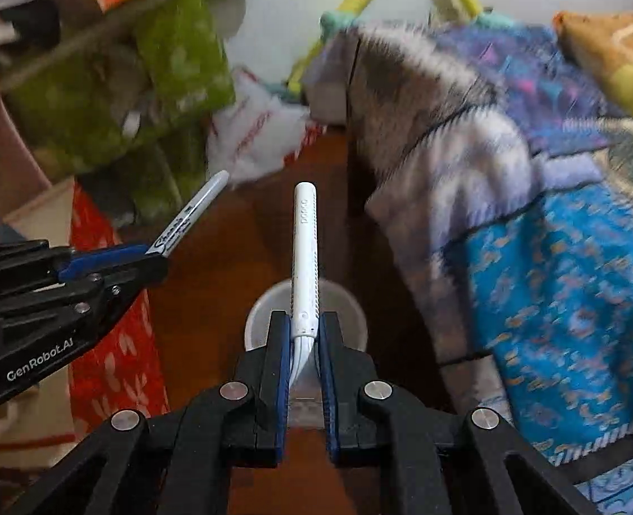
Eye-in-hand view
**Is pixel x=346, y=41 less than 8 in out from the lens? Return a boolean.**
False

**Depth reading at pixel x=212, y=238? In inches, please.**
I'd estimate 33.6 in.

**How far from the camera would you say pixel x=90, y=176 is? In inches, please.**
It's 28.3 in away.

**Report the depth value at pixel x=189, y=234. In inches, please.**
It's roughly 34.0 in from the lens.

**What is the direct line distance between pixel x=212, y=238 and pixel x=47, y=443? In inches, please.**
roughly 25.5 in

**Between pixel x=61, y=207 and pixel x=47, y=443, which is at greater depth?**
That would be pixel x=61, y=207.

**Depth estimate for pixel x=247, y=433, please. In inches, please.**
Maybe 2.7 in.

